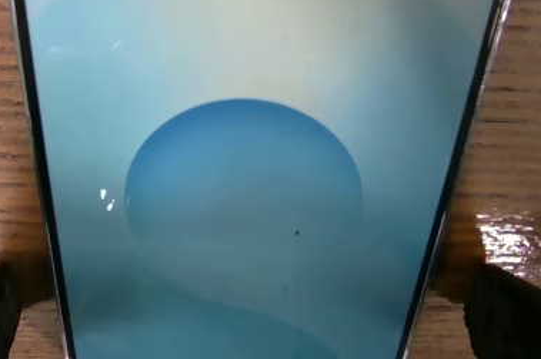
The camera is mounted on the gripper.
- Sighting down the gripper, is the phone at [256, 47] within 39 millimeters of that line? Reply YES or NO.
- NO
